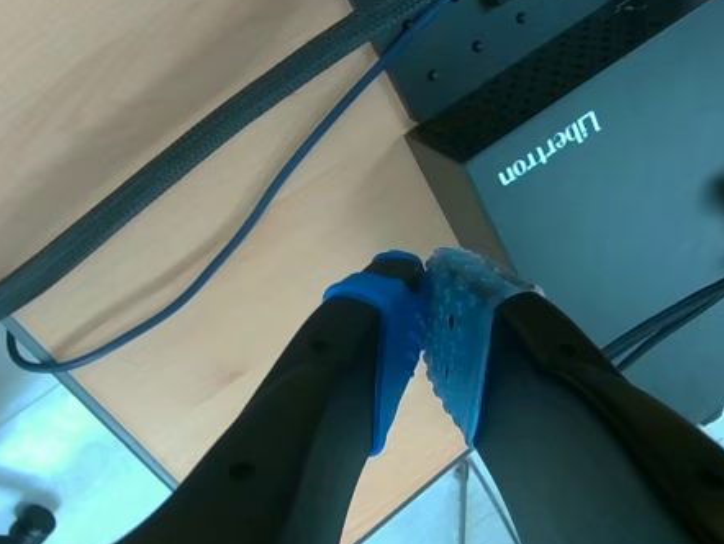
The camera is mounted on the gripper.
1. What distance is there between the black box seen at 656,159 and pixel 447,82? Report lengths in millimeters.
116
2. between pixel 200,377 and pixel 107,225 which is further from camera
pixel 200,377
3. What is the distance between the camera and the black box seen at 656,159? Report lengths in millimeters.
326
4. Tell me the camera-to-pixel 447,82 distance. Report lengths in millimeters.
352
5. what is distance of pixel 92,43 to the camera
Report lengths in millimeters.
300
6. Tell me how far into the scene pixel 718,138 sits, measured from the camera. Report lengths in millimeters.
333
